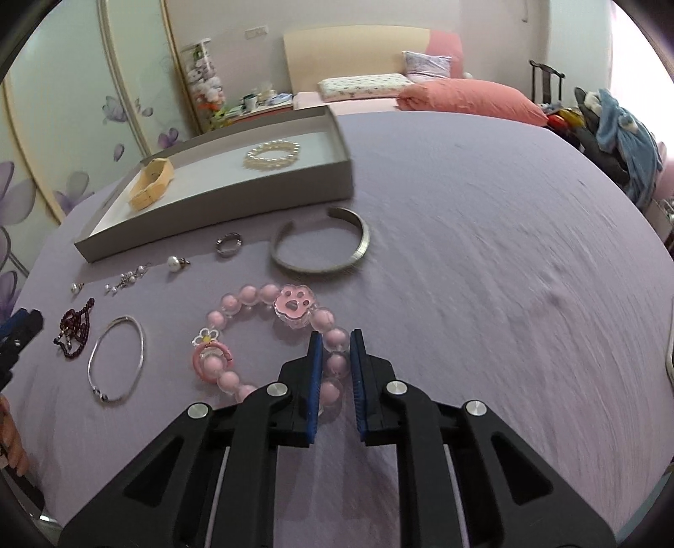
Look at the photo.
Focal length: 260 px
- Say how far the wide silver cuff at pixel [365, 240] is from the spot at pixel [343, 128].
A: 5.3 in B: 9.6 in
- B: 9.6 in
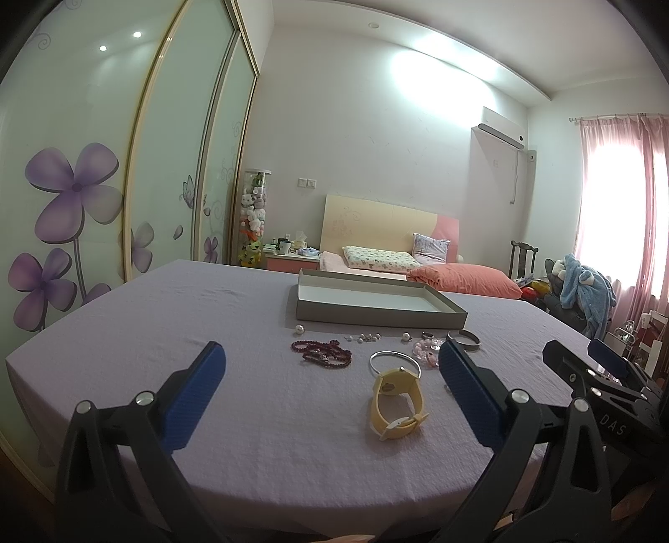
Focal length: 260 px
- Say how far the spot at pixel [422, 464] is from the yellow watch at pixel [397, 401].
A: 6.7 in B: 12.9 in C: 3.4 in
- C: 3.4 in
